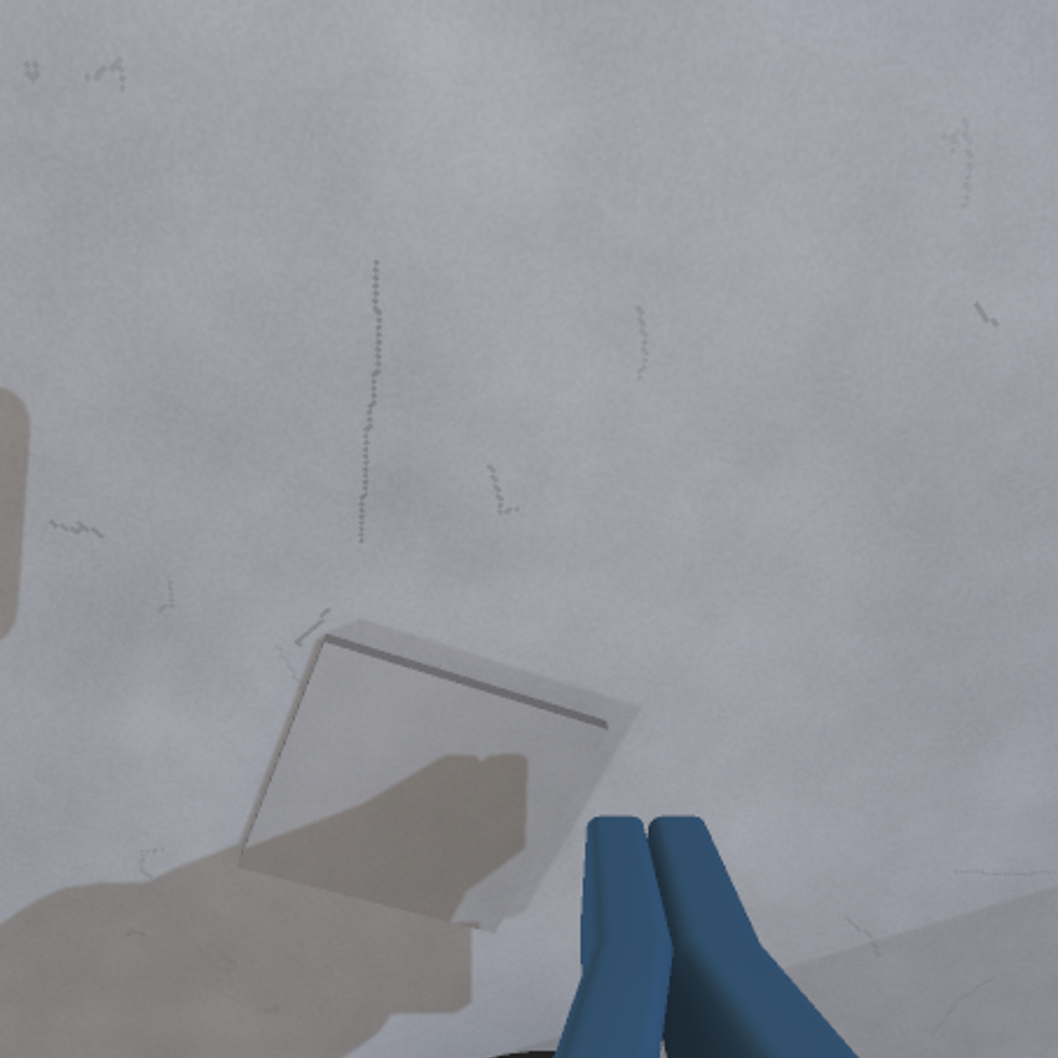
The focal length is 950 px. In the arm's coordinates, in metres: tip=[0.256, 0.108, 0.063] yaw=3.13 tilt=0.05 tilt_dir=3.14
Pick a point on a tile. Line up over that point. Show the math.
Tile: pixel (417, 787)
Where the gripper would land: (592, 714)
Offset right in the picture ~ -0.032 m
Offset up in the picture ~ -0.012 m
Picture right, in the arm's axes = (cos(yaw), sin(yaw)) = (cos(3.13), sin(3.13)) = (-1.000, 0.012)
Picture up, in the arm's axes = (-sin(yaw), cos(yaw)) = (-0.012, -1.000)
Move = offset right * picture right + offset up * picture up = -0.032 * (-1.000, 0.012) + (-0.012) * (-0.012, -1.000) = (0.032, 0.012) m
Goal = tip + move = (0.256, 0.108) + (0.032, 0.012) = (0.288, 0.120) m
Distance to move = sqrt(0.032**2 + 0.012**2) = 0.034 m
Already lined up (within 0.02 m)? 0.034 >= 0.02, so no
